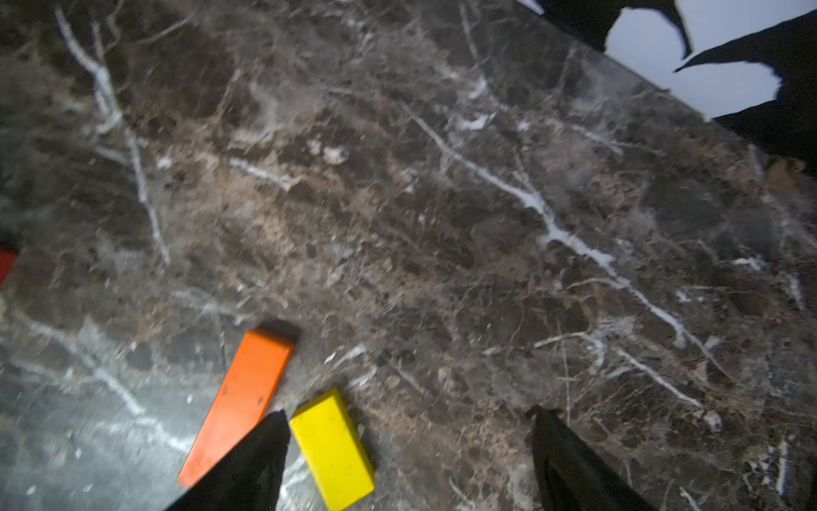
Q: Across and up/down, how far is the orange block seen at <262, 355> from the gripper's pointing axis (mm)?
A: left by 88 mm, down by 37 mm
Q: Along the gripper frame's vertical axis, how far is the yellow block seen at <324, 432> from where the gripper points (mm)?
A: down by 78 mm
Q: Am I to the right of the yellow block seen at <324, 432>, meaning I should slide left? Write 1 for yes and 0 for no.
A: 1
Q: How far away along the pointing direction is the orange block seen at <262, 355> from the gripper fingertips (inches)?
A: approx. 2.7 in
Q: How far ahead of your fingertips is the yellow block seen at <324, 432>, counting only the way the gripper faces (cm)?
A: approx. 5.2 cm
